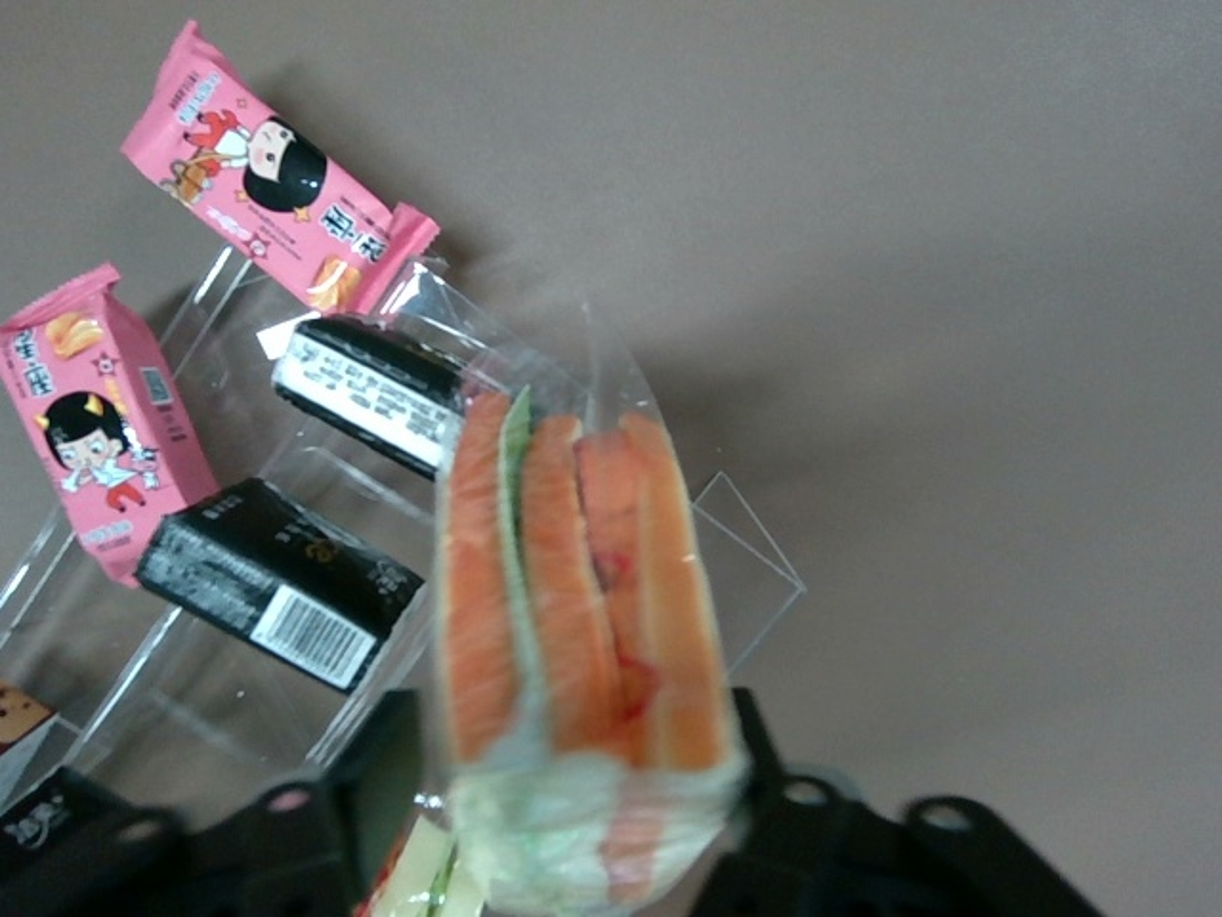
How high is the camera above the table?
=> 0.348m
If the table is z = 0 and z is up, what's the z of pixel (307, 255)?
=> 0.066m
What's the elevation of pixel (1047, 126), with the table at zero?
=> 0.000m
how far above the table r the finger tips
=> 0.204m
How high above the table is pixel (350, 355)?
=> 0.143m
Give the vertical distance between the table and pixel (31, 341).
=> 0.067m
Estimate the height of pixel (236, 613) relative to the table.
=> 0.143m
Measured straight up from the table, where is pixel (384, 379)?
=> 0.143m
